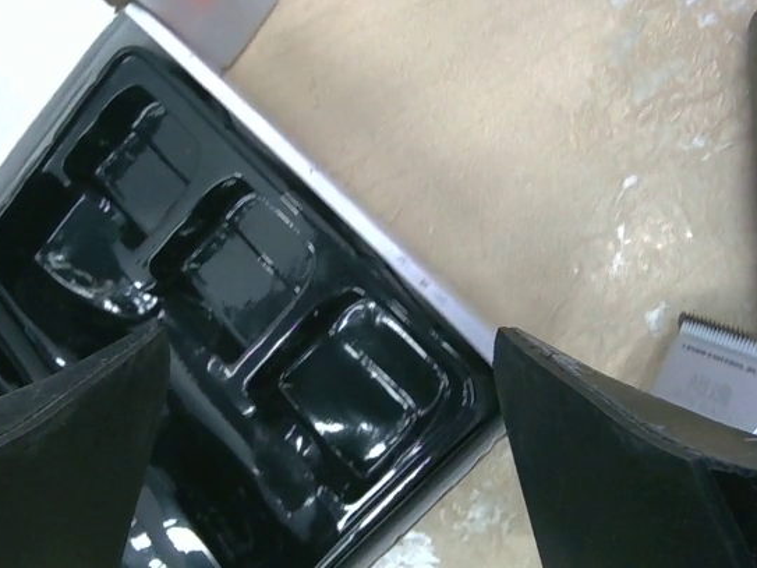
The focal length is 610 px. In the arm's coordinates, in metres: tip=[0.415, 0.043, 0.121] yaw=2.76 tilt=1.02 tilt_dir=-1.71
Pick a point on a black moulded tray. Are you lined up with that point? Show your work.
Black moulded tray: at (158, 226)
Spot straight below the gripper: (390, 346)
Offset right in the picture ≈ -0.094 m
Offset up in the picture ≈ 0.045 m
Picture right, in the arm's axes = (cos(yaw), sin(yaw)) = (cos(2.76), sin(2.76)) = (-0.928, 0.372)
Picture up, in the arm's axes = (-sin(yaw), cos(yaw)) = (-0.372, -0.928)
Move = offset right * picture right + offset up * picture up = -0.094 * (-0.928, 0.372) + 0.045 * (-0.372, -0.928) = (0.070, -0.077) m
Goal = tip + move = (0.415, 0.043) + (0.070, -0.077) = (0.485, -0.034) m
Distance to move = sqrt(0.070^2 + (-0.077)^2) = 0.104 m
Lined up (within 0.02 m)? 0.104 >= 0.02, so no
